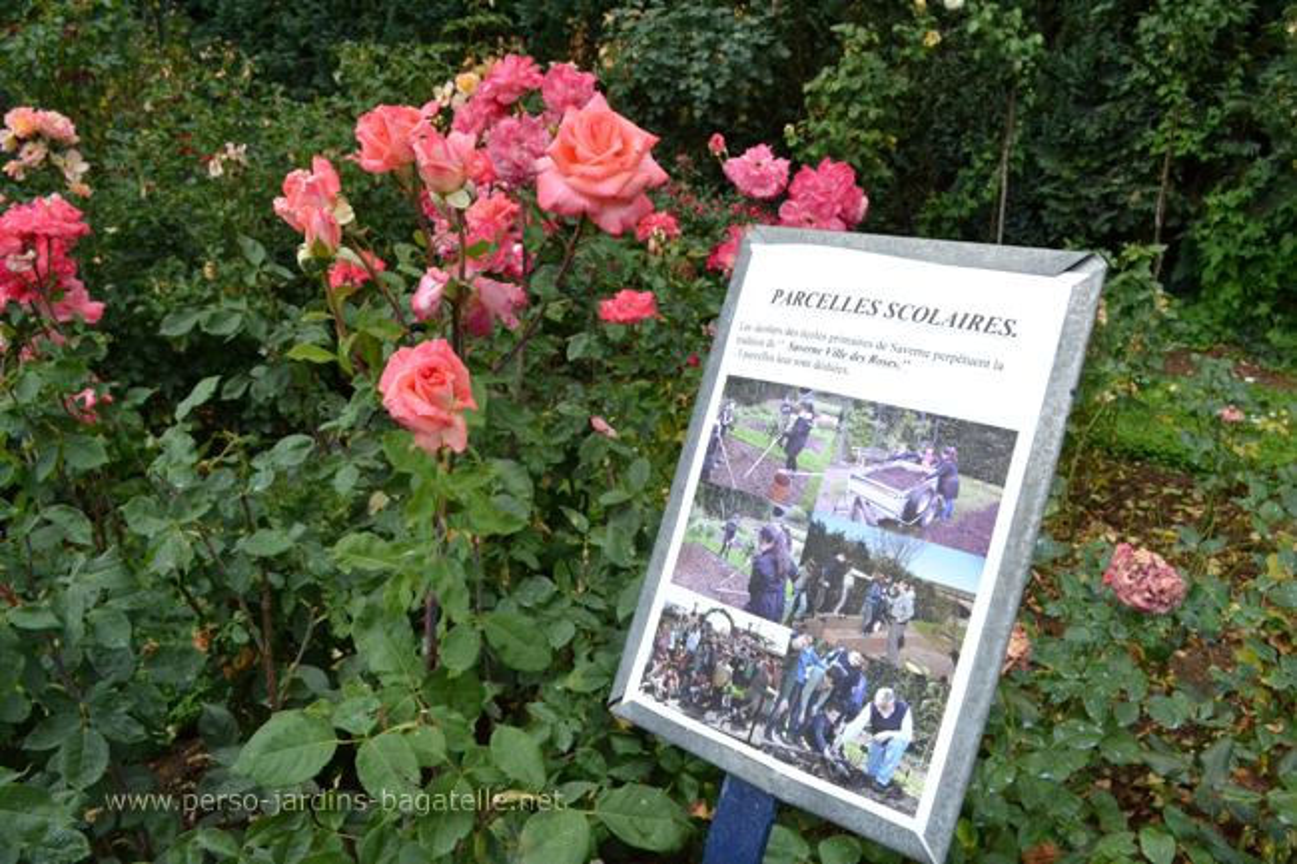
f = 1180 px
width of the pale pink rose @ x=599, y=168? roughly 0.090 m
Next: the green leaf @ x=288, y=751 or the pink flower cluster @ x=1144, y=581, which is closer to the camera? the green leaf
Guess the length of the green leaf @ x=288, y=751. roughly 0.067 m
